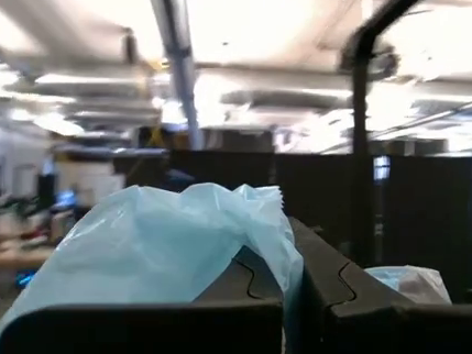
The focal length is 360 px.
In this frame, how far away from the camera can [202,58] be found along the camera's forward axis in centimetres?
399.4

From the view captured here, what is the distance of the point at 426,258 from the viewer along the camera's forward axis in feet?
8.24

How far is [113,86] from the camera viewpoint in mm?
4138

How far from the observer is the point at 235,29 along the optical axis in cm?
338.9

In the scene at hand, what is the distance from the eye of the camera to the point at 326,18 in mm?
3125

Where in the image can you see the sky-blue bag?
(267, 220)

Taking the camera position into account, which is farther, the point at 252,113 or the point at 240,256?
the point at 252,113

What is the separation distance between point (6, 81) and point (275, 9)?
3.14 m

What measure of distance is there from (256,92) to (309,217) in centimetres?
206.8

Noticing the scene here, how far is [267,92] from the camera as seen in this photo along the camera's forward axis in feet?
13.52

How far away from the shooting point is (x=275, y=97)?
13.677 ft

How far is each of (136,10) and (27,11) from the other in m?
1.01

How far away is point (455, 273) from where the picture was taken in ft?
8.26

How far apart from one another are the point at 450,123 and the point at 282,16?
2.47 m

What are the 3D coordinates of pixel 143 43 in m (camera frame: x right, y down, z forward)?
(-0.957, -1.391, 3.734)

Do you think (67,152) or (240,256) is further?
(67,152)

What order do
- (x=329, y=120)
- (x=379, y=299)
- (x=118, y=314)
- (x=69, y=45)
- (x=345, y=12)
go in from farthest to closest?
(x=329, y=120) > (x=69, y=45) > (x=345, y=12) > (x=379, y=299) > (x=118, y=314)

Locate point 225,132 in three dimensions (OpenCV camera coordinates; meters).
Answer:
(-0.130, -0.551, 4.424)
